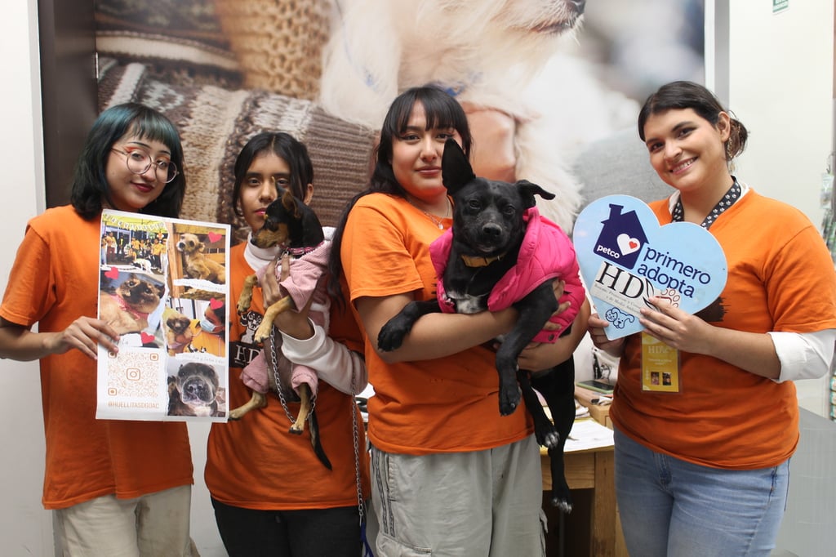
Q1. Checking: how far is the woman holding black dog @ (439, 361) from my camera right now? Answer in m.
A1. 1.17 meters

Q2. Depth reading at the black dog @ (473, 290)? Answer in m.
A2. 1.15 meters

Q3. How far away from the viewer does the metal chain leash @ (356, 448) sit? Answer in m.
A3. 1.37 meters

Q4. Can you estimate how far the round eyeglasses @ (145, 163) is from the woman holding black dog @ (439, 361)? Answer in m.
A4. 0.72 meters

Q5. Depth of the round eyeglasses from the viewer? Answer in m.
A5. 1.29 meters

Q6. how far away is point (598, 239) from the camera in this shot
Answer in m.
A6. 1.28 meters

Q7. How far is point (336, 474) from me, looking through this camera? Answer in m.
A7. 1.33 meters

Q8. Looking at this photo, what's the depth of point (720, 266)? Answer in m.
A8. 1.14 meters

